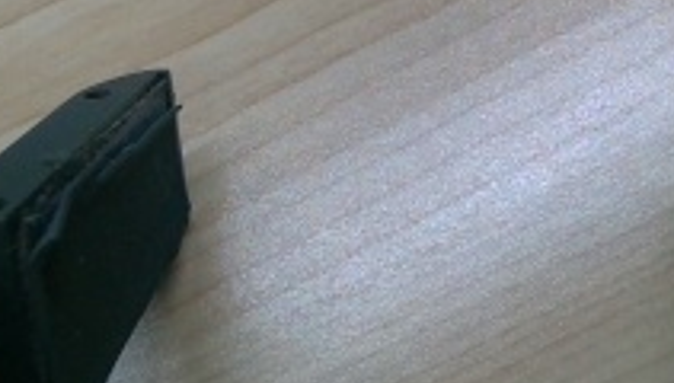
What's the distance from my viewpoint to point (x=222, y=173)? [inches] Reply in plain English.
The depth of point (x=222, y=173) is 4.3 in.

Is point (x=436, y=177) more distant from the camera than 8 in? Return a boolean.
false

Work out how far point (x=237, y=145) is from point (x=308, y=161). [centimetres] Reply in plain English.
Measured in 3D, the distance from point (x=237, y=145) to point (x=308, y=161) is 1.1 cm.

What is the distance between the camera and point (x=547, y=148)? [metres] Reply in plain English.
Measured from the camera, point (x=547, y=148) is 0.105 m away.

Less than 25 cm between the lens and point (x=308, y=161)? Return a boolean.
true

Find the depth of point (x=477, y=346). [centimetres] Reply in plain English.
Relative to the camera, point (x=477, y=346) sits at a depth of 9.7 cm.

